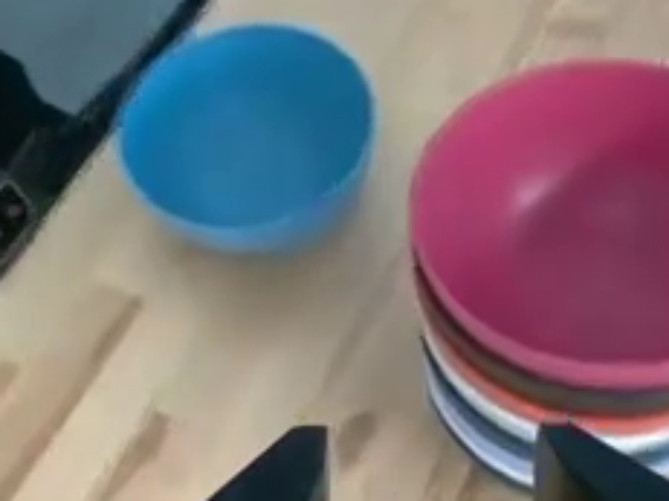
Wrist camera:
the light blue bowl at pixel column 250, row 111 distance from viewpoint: 605mm.
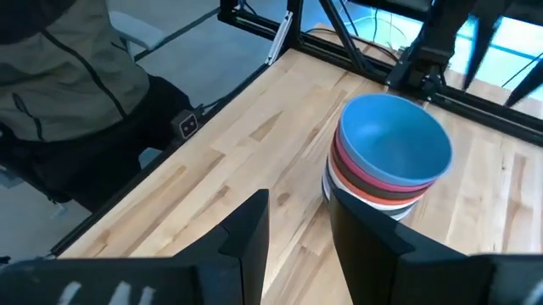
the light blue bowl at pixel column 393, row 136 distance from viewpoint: 419mm.
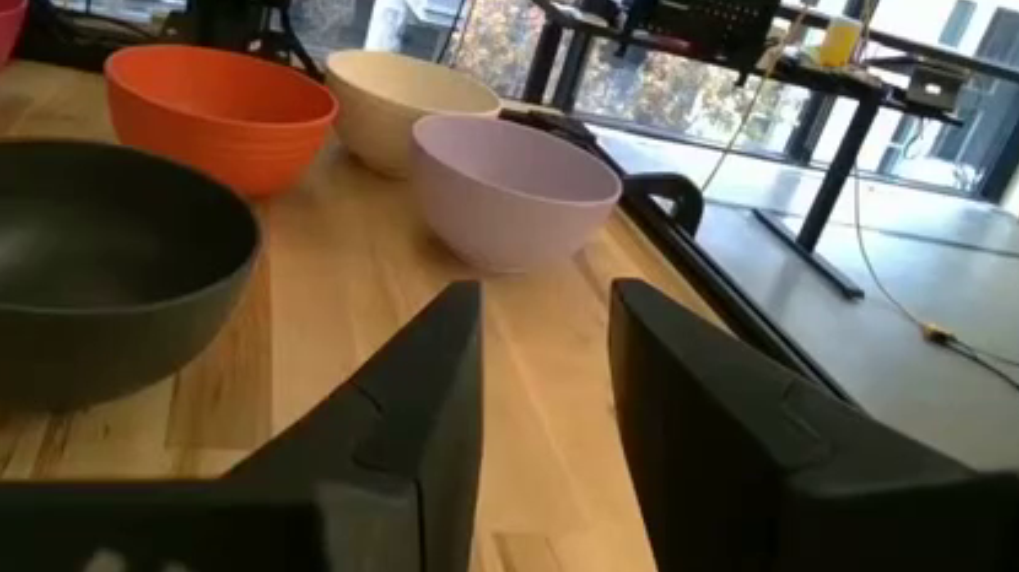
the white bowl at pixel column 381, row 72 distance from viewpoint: 721mm.
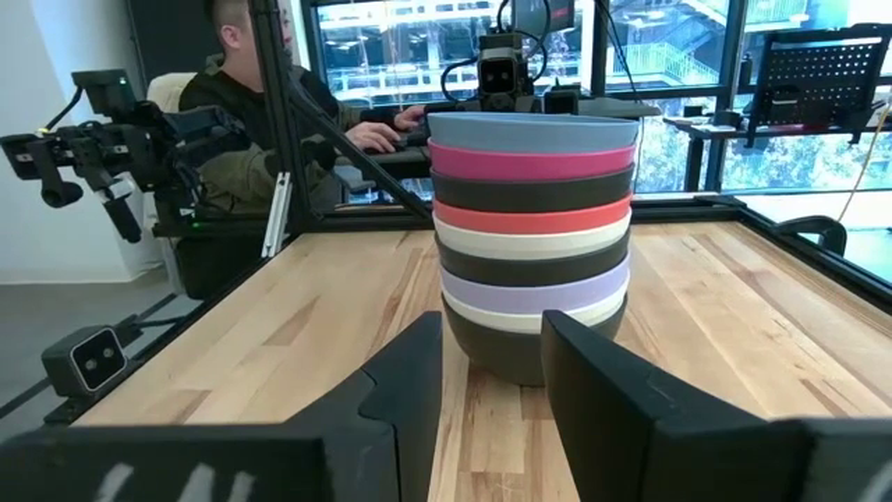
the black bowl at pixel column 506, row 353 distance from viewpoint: 330mm.
